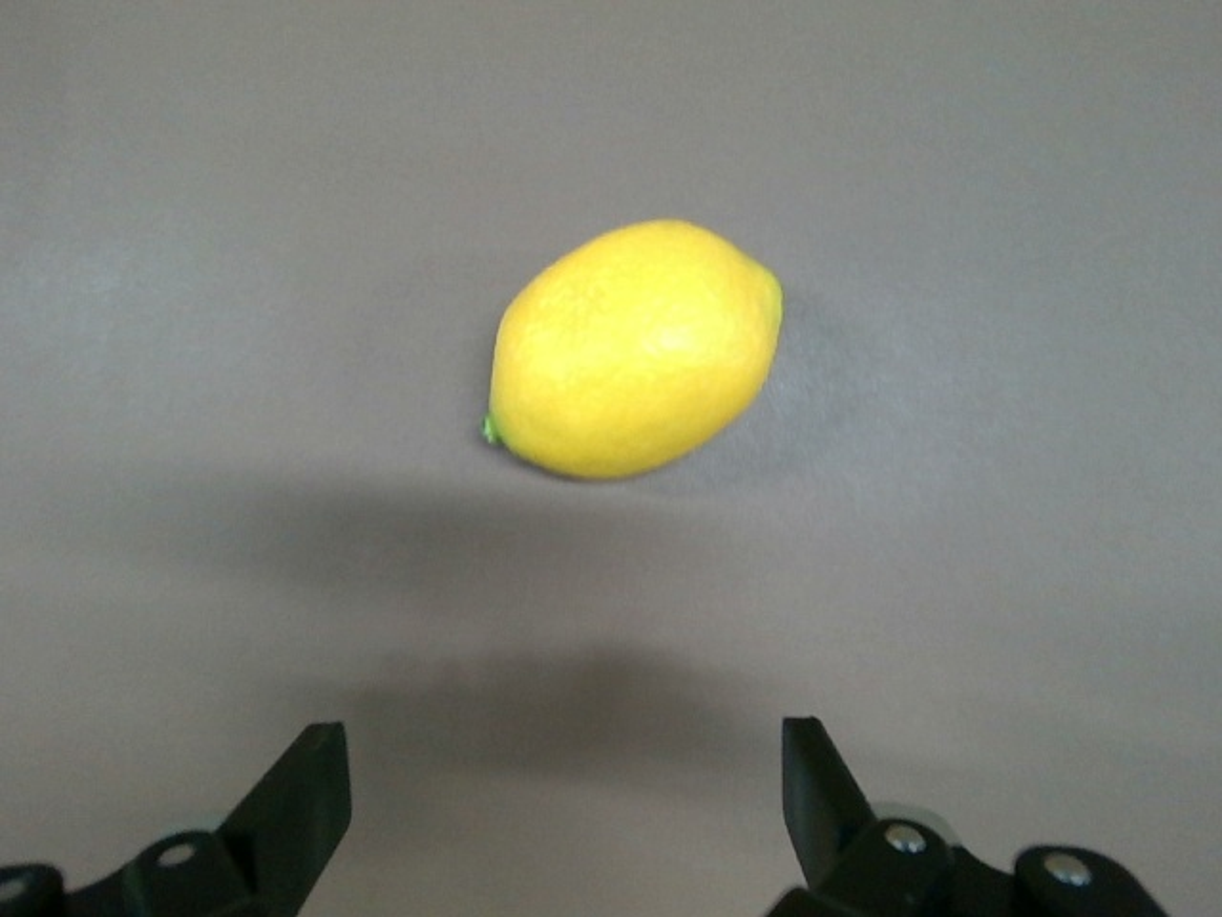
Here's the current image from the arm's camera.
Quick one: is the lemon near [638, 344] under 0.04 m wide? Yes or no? no
